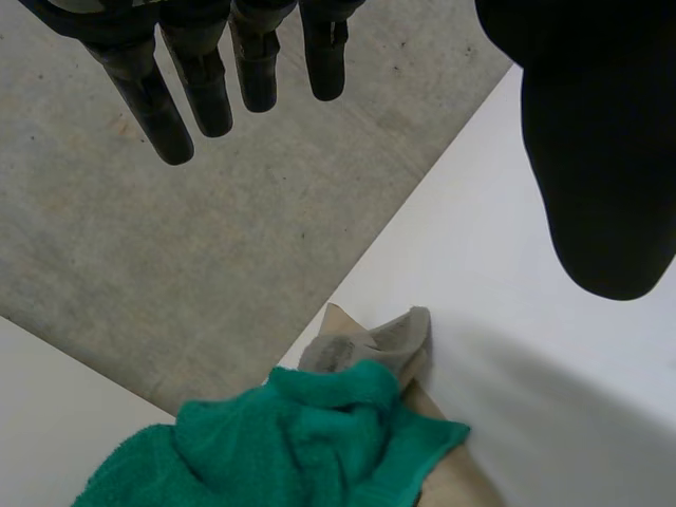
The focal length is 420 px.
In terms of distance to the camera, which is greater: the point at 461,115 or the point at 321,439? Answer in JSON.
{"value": "point at 461,115"}

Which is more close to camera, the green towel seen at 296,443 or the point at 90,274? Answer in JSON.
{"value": "green towel seen at 296,443"}

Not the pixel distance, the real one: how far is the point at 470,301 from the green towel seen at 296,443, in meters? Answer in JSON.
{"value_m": 0.191}

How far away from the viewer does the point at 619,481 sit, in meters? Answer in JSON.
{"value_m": 0.195}

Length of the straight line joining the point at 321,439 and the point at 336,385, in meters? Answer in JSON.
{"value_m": 0.040}

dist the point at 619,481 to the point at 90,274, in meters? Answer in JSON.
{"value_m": 0.658}

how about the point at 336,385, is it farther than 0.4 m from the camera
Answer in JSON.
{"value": false}

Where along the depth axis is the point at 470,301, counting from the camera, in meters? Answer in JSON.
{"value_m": 0.371}

